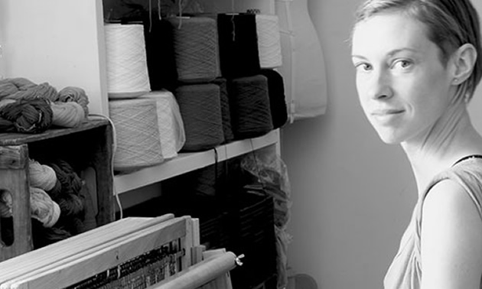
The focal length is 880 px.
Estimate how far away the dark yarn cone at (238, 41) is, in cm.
290.8
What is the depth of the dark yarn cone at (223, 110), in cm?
284.0
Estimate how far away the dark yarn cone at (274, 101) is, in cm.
315.4
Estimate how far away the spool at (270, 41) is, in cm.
308.2
